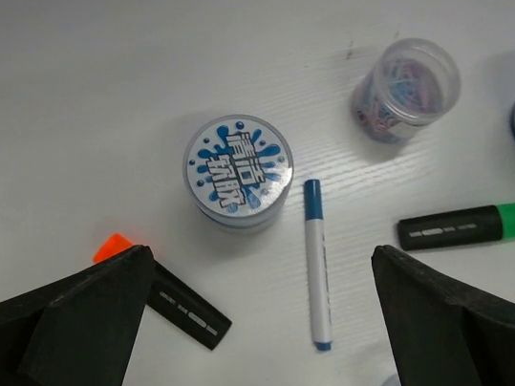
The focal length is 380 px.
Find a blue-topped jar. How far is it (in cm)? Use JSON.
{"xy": [238, 159], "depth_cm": 21.3}
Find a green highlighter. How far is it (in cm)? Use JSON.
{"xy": [507, 221], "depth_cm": 26.8}
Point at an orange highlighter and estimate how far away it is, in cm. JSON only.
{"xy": [172, 299], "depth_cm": 25.2}
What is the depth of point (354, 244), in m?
0.278
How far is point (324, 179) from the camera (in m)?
0.285
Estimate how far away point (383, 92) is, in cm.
24.3
